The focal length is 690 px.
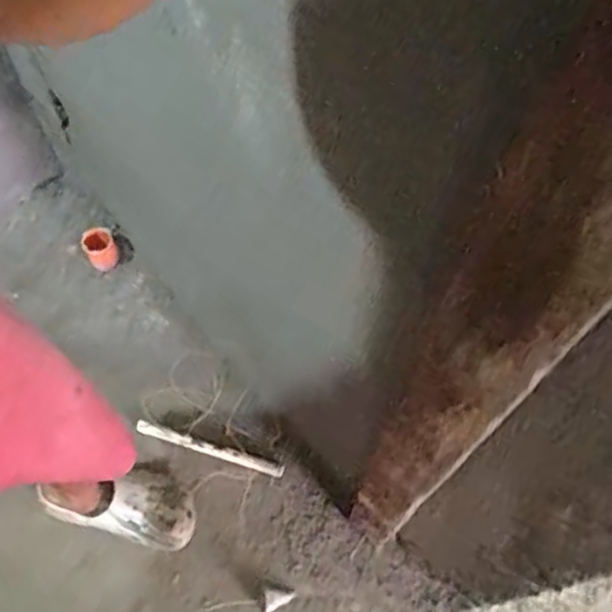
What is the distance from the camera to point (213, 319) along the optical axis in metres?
1.437

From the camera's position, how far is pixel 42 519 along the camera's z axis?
128.5 centimetres

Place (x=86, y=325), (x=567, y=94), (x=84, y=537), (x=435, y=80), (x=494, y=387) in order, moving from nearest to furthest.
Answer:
(x=567, y=94), (x=435, y=80), (x=494, y=387), (x=84, y=537), (x=86, y=325)

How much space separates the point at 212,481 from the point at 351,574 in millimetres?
295

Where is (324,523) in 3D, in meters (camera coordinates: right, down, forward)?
(0.031, 0.393, 1.282)

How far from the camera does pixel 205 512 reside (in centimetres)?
129.5

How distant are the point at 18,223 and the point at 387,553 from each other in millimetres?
1096

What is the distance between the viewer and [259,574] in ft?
4.106

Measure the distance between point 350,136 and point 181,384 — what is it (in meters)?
0.980

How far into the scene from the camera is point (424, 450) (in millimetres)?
672

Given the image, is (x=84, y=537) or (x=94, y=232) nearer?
(x=84, y=537)

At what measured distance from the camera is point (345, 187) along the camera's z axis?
559 mm

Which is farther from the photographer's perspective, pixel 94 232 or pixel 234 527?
pixel 94 232

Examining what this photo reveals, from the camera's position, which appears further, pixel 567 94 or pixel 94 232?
pixel 94 232

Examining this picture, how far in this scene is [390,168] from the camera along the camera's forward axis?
0.501m

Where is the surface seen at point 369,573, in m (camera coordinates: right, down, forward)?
(0.110, 0.467, 1.251)

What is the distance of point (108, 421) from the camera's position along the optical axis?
0.856 m

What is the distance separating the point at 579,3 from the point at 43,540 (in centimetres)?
127.3

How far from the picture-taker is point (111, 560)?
4.163 feet

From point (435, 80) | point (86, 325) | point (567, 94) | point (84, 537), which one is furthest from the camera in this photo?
point (86, 325)

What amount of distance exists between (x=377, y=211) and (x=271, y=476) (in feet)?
2.816

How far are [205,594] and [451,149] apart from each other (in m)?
1.047

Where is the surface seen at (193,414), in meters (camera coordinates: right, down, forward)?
(-0.225, 0.215, 1.375)
